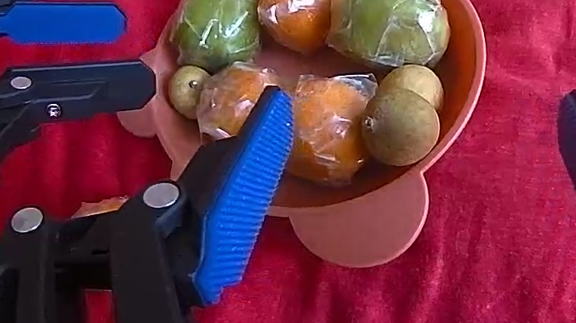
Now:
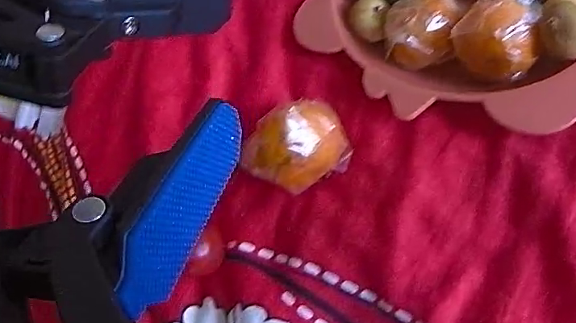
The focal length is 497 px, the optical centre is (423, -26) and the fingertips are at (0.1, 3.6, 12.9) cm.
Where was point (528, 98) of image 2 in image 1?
[343, 219]
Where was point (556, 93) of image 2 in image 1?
[378, 214]
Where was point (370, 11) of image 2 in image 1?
[186, 87]
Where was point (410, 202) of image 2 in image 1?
out of view
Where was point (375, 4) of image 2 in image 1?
[191, 78]
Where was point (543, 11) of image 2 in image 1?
[370, 99]
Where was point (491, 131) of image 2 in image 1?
[304, 254]
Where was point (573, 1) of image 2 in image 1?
[411, 84]
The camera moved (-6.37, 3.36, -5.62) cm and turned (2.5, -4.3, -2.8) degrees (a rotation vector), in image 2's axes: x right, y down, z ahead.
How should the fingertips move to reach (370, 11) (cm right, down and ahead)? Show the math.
Same point in image 1: (186, 87)
Lens distortion: too large to triangulate
Estimated depth ≈ 25.5 cm
Right of the camera = (x - centre x) · depth / focal length = (370 - 423) · 25.5 / 497 = -2.7 cm
Down from the camera = (y - centre y) · depth / focal length = (11 - (-26)) · 25.5 / 497 = 1.9 cm
Offset = (right, down, depth) - fingertips = (-2.7, 1.9, 25.5) - (0.1, 3.6, 12.9) = (-2.8, -1.7, 12.6) cm
Would closing now pinch that exact spot? no
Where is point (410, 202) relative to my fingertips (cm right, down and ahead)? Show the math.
Same point in image 1: out of view, so can't triangulate
Estimated depth ≈ 19.2 cm
Right of the camera ≈ -0.5 cm
Down from the camera ≈ 9.5 cm
Offset = (right, down, depth) - fingertips = (-0.5, 9.5, 19.2) - (0.1, 3.6, 12.9) = (-0.6, 5.9, 6.3) cm
Would closing now pinch that exact spot? no
